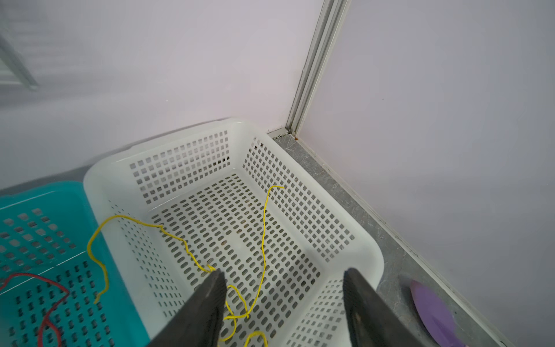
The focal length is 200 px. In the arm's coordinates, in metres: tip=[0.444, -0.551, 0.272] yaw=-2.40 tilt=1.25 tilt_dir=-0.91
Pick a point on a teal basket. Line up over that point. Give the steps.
Teal basket: pixel (49, 225)
Going straight down, the gripper lands at: (237, 341)
Offset right in the picture ≈ -0.245 m
Offset up in the picture ≈ 0.094 m
Picture right, in the arm's axes = (cos(yaw), sin(yaw)) = (cos(-2.40), sin(-2.40)) = (-0.737, -0.675)
Picture up, in the arm's axes = (-sin(yaw), cos(yaw)) = (0.675, -0.737)
Move = offset right × picture right + offset up × picture up = -0.245 × (-0.737, -0.675) + 0.094 × (0.675, -0.737) = (0.244, 0.096) m
Target = tip + move = (0.444, -0.551) + (0.244, 0.096) = (0.688, -0.455) m
Length of the move = √(0.244² + 0.096²) = 0.262 m
Lined up already (within 0.02 m)? 0.262 ≥ 0.02, so no
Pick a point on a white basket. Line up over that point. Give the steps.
White basket: pixel (191, 181)
Going straight down, the gripper lands at: (237, 341)
Offset right in the picture ≈ -0.119 m
Offset up in the picture ≈ 0.218 m
Picture right, in the arm's axes = (cos(yaw), sin(yaw)) = (cos(-2.40), sin(-2.40)) = (-0.737, -0.675)
Picture up, in the arm's axes = (-sin(yaw), cos(yaw)) = (0.675, -0.737)
Move = offset right × picture right + offset up × picture up = -0.119 × (-0.737, -0.675) + 0.218 × (0.675, -0.737) = (0.235, -0.080) m
Target = tip + move = (0.444, -0.551) + (0.235, -0.080) = (0.679, -0.631) m
Length of the move = √(0.235² + (-0.080)²) = 0.248 m
Lined up already (within 0.02 m)? 0.248 ≥ 0.02, so no
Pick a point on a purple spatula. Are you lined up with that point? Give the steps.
Purple spatula: pixel (434, 313)
Going straight down, the gripper lands at: (237, 341)
Offset right in the picture ≈ 0.339 m
Offset up in the picture ≈ 0.040 m
Picture right, in the arm's axes = (cos(yaw), sin(yaw)) = (cos(-2.40), sin(-2.40)) = (-0.737, -0.675)
Picture up, in the arm's axes = (-sin(yaw), cos(yaw)) = (0.675, -0.737)
Move = offset right × picture right + offset up × picture up = 0.339 × (-0.737, -0.675) + 0.040 × (0.675, -0.737) = (-0.223, -0.258) m
Target = tip + move = (0.444, -0.551) + (-0.223, -0.258) = (0.221, -0.809) m
Length of the move = √((-0.223)² + (-0.258)²) = 0.341 m
Lined up (within 0.02 m)? 0.341 ≥ 0.02, so no
